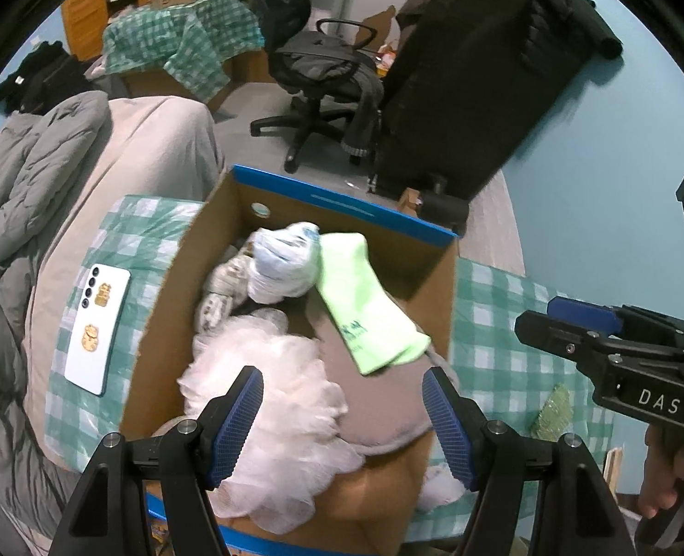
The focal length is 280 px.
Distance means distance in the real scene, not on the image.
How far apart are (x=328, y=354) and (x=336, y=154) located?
4.321 feet

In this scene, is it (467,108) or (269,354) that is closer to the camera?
(269,354)

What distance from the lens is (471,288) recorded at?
36.1 cm

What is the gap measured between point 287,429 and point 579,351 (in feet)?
0.569

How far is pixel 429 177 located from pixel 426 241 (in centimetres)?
98.6

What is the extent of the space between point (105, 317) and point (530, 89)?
3.778 feet

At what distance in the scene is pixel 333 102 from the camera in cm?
137.6

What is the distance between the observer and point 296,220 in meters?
0.290

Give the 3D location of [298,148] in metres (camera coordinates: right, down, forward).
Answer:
(-0.200, -0.600, 1.205)

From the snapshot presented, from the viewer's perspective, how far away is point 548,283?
0.659 m

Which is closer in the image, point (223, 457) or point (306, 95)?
point (223, 457)

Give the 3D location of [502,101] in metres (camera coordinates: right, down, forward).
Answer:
(0.524, -0.589, 0.685)

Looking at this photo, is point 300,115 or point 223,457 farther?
point 300,115

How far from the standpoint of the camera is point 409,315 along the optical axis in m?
0.311

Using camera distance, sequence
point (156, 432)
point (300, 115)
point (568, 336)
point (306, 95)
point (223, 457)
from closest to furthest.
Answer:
1. point (223, 457)
2. point (568, 336)
3. point (156, 432)
4. point (306, 95)
5. point (300, 115)

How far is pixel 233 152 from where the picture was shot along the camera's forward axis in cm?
124.6

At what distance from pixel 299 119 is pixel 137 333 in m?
1.294

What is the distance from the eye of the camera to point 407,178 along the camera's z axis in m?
1.156

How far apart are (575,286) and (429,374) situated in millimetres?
724

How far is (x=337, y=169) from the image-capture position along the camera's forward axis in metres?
1.307

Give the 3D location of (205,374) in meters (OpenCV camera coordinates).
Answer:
(-0.097, 0.067, 0.175)

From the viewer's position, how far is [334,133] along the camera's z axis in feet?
4.201

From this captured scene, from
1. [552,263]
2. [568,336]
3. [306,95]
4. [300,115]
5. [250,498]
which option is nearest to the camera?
[568,336]
